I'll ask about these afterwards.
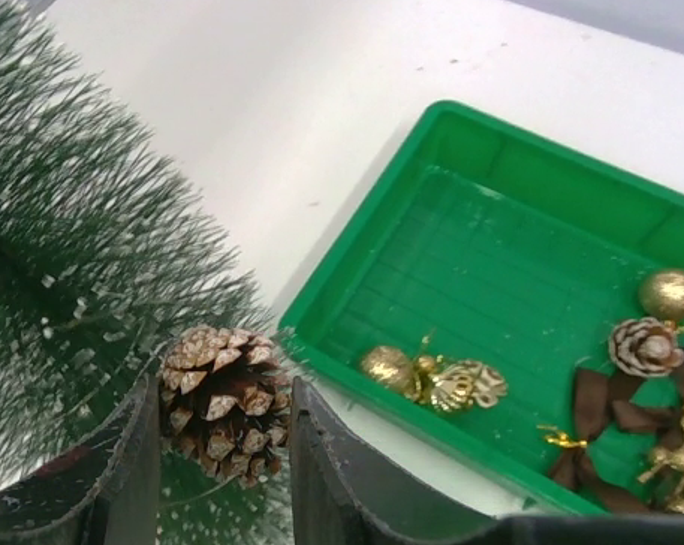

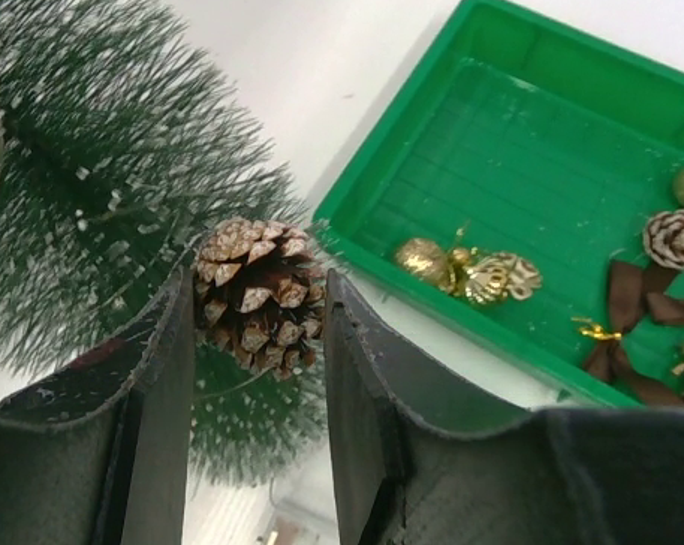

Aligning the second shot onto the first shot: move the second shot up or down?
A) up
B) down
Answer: B
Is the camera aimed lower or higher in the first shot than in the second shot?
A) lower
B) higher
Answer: B
